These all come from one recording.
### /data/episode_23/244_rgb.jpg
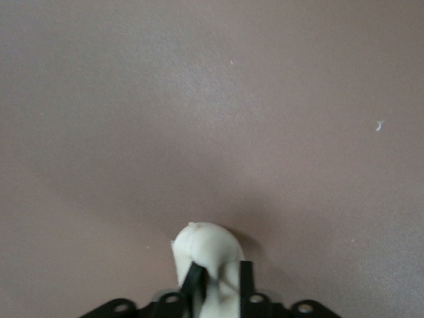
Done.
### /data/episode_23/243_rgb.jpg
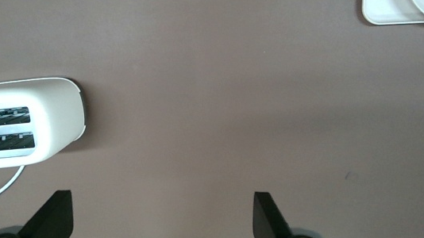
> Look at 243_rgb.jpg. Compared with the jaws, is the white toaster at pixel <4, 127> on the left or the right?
left
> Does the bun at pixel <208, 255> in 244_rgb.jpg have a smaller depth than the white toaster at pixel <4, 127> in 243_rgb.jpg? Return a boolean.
true
